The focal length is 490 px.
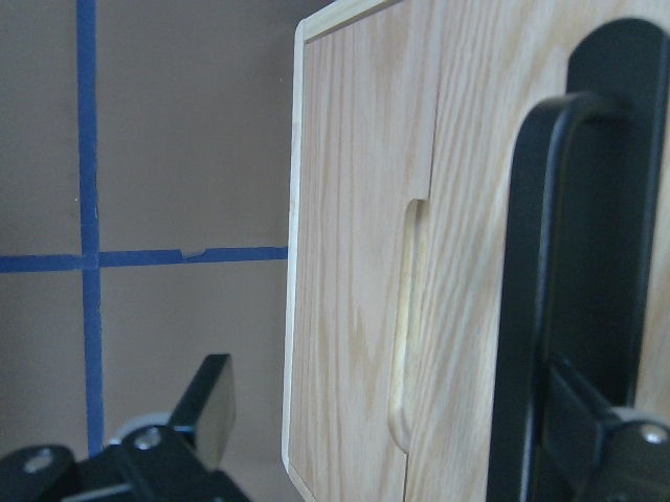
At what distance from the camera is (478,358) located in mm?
201

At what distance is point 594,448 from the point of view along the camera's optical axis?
0.11 m

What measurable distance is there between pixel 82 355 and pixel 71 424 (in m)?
0.05

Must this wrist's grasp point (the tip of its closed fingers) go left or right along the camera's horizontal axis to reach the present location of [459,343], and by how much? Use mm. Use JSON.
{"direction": "right", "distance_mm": 38}

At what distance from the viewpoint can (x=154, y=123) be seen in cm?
30.5

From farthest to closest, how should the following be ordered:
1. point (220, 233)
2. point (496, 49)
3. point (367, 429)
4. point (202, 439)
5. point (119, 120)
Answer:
point (220, 233), point (119, 120), point (367, 429), point (496, 49), point (202, 439)

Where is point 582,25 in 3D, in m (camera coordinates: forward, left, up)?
(0.157, -0.077, 0.072)

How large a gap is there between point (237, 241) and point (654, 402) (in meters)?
0.26

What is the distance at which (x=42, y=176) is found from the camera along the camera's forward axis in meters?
0.28

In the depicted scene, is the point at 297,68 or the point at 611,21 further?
the point at 297,68

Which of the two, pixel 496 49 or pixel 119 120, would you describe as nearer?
pixel 496 49

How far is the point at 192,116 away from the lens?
31.3cm

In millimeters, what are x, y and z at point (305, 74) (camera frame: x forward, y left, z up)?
(330, 26, 118)

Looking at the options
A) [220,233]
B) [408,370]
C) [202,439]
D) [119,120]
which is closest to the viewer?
[202,439]

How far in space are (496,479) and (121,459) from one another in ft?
0.33

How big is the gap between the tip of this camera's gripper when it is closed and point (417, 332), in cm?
8.1

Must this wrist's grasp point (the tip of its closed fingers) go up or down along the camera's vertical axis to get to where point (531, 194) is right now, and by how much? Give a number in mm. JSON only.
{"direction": "up", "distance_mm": 53}

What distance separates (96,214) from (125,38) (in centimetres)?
10.8

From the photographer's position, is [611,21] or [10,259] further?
[10,259]

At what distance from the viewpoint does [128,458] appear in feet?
0.31

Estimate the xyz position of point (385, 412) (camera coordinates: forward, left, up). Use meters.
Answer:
(0.251, -0.022, -0.084)

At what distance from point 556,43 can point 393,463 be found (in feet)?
0.66

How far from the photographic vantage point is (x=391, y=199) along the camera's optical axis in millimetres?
245

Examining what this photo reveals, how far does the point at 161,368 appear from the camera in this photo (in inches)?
12.92

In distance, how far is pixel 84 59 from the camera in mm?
285

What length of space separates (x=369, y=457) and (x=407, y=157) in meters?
0.16

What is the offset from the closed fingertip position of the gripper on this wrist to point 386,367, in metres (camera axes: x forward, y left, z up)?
(0.092, -0.011, -0.022)
